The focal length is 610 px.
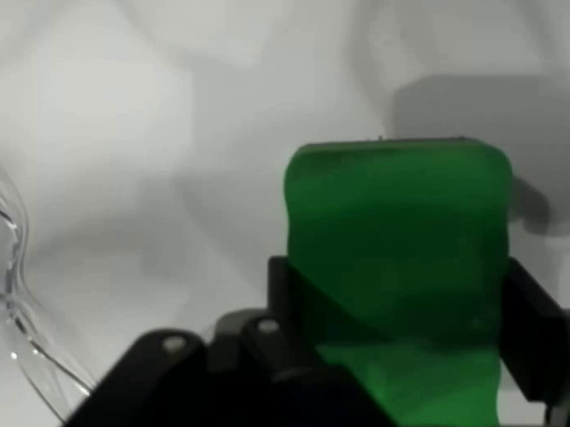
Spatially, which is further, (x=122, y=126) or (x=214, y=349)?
(x=122, y=126)

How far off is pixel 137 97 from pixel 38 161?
57 mm

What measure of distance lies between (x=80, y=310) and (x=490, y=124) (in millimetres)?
190

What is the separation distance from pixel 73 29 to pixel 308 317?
17.2 cm

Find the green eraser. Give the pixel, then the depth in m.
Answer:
(398, 201), 0.148 m

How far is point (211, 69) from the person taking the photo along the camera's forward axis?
0.776ft

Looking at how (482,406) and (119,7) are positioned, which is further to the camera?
(119,7)

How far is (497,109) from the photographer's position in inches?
8.21

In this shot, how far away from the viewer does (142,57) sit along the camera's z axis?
0.801 ft

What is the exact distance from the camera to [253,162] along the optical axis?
0.777ft

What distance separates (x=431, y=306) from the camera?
149 millimetres

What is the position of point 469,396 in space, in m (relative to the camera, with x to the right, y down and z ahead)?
(0.046, 0.046, 0.151)

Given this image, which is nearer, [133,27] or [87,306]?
[133,27]

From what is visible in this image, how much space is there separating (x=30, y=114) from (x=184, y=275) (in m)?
0.098

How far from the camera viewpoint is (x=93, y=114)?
25.4 centimetres

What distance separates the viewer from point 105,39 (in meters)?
0.248

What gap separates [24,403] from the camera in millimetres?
291

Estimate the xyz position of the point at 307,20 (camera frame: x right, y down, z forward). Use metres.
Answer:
(0.008, -0.071, 0.223)
